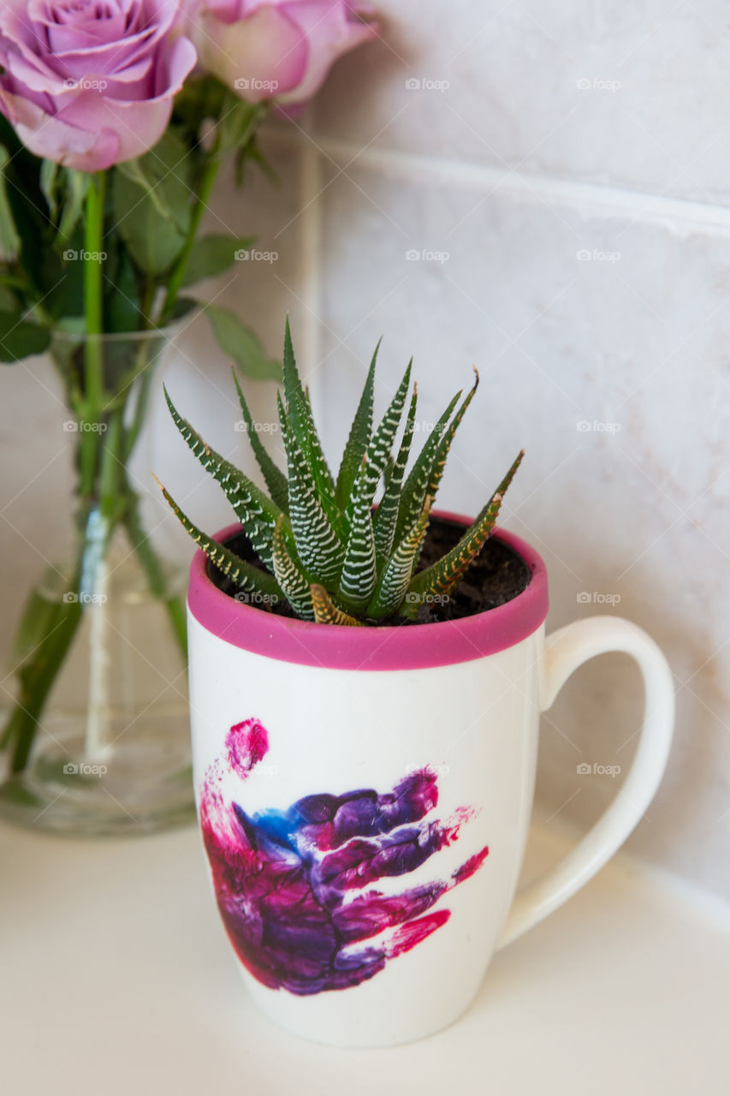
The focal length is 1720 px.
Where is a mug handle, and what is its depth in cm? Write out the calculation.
Location: (638, 777)
Edges: (510, 942), (632, 626)
Size in the image = √((632 - 510)² + (942 - 626)²) = 339 px
Real size ≈ 8.5 cm
Depth = focal length · real size / size in the image = 1720 · 8.5 / 339 = 43.1 cm
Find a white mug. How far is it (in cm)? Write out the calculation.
Location: (390, 801)
Edges: (254, 997), (543, 568)
Size in the image = √((543 - 254)² + (997 - 568)²) = 517 px
Real size ≈ 12.1 cm
Depth = focal length · real size / size in the image = 1720 · 12.1 / 517 = 40.3 cm
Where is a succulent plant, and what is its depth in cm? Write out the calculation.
Location: (340, 512)
Edges: (163, 489), (491, 528)
Size in the image = √((491 - 163)² + (528 - 489)²) = 330 px
Real size ≈ 7.8 cm
Depth = focal length · real size / size in the image = 1720 · 7.8 / 330 = 40.7 cm
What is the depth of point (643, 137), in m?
0.438
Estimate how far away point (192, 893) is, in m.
0.484
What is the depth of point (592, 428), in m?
0.471
